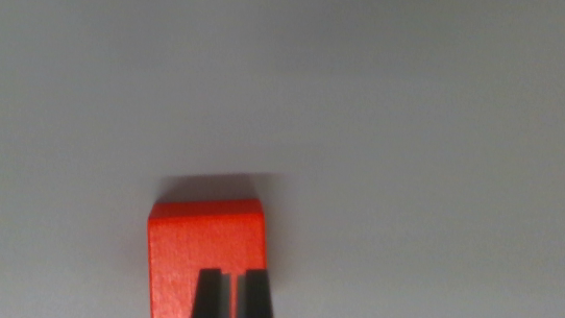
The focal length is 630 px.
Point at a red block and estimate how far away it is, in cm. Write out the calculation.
Pixel: (193, 235)
Opposite edges: (150, 261), (265, 256)
Size in pixels = sqrt((265 - 150)^2 + (261 - 256)^2) = 115 px
Physical size ≈ 4.4 cm
Distance from the camera = focal length * physical size / size in pixels = 630 * 4.4 / 115 = 24.1 cm
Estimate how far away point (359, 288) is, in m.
0.267
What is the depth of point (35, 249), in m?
0.261
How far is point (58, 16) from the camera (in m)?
0.254
